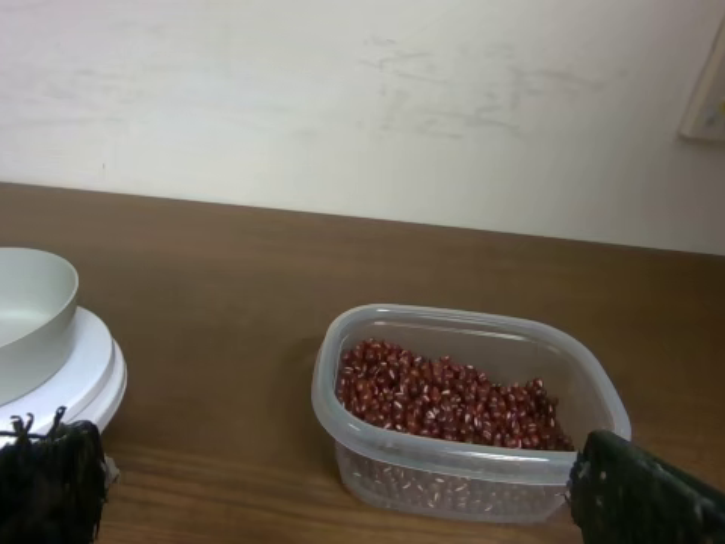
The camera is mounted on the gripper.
[request] Calculate the distance from pixel (399, 313) to pixel (358, 260).
(A) 41.5 centimetres
(B) 22.1 centimetres
[reply] (B) 22.1 centimetres
[request] Depth to pixel (124, 221), please.
(A) 39.1 centimetres
(B) 55.8 centimetres
[reply] (B) 55.8 centimetres
[request] What's the distance to pixel (192, 296) from the camera position?
(A) 14.9 centimetres
(B) 43.9 centimetres
(C) 25.6 centimetres
[reply] (B) 43.9 centimetres
[request] camera to pixel (209, 357) distance pls
(A) 54.8 centimetres
(B) 25.0 centimetres
(C) 37.0 centimetres
[reply] (C) 37.0 centimetres
[request] Which is at a greater distance from the camera, pixel (399, 313) or pixel (657, 500)?
(A) pixel (399, 313)
(B) pixel (657, 500)
[reply] (A) pixel (399, 313)
[request] Which one's further back, pixel (358, 260) or pixel (218, 375)?
(A) pixel (218, 375)
(B) pixel (358, 260)
[reply] (B) pixel (358, 260)
